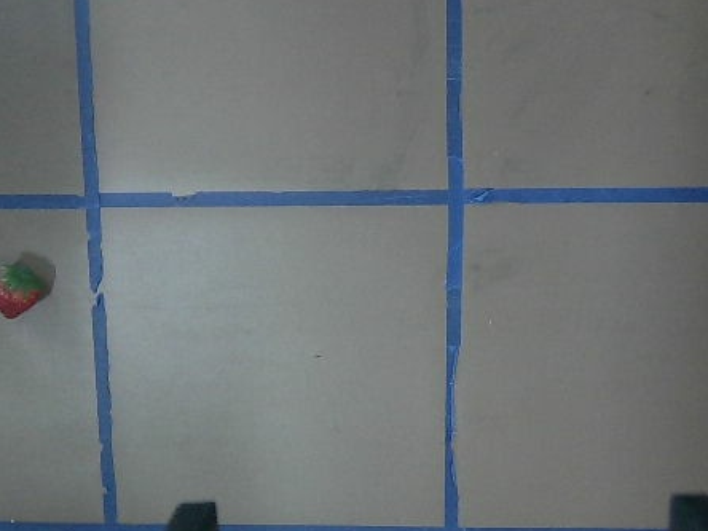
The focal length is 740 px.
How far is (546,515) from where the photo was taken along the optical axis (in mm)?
517

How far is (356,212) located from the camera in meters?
0.492

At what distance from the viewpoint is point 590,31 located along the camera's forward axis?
461mm

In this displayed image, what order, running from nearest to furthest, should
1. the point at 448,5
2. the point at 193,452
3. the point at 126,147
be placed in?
the point at 448,5
the point at 126,147
the point at 193,452

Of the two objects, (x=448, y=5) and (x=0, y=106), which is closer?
(x=448, y=5)

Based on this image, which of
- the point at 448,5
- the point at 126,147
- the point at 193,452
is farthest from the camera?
the point at 193,452

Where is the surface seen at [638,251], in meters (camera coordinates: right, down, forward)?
(0.188, -0.009, 0.482)

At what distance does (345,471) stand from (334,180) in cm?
20.3

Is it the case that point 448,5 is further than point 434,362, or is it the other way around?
point 434,362

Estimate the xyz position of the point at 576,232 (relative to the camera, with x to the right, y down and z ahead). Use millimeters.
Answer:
(147, -22, 483)

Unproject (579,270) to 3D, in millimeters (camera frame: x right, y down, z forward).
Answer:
(150, 3, 487)

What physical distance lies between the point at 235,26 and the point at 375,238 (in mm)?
164

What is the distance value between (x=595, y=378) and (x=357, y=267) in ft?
0.584

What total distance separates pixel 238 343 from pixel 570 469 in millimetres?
245

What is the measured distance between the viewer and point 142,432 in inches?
20.77

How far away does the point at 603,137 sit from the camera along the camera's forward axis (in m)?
0.472

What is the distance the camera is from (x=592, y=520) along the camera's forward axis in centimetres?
51.5

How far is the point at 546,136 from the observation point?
0.475 metres

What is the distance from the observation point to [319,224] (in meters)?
0.495

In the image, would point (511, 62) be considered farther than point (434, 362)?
No

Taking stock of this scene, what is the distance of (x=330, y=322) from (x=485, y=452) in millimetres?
140

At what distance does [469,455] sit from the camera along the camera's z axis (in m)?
0.513

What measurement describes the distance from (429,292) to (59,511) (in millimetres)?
308
